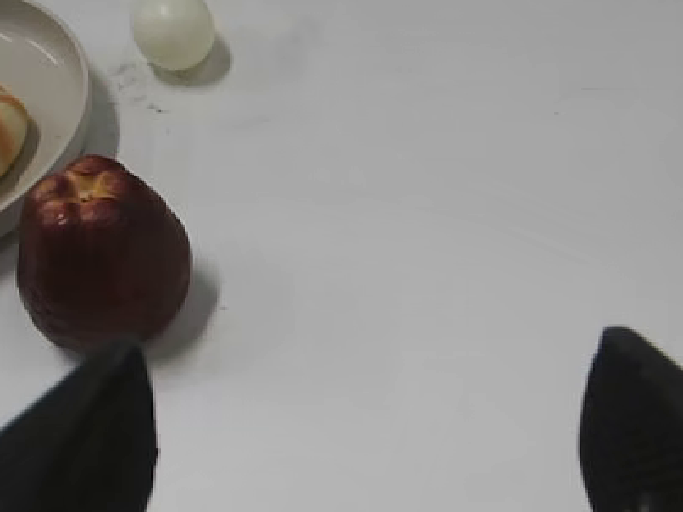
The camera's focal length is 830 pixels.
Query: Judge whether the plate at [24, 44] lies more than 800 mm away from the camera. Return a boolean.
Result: false
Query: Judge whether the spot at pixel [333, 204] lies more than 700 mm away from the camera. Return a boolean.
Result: false
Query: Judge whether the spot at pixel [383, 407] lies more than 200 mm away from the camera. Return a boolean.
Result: true
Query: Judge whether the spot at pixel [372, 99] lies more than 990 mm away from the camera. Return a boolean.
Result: false
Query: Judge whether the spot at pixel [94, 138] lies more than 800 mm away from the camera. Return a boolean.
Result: false
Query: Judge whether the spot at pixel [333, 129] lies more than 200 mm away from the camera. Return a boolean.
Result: true
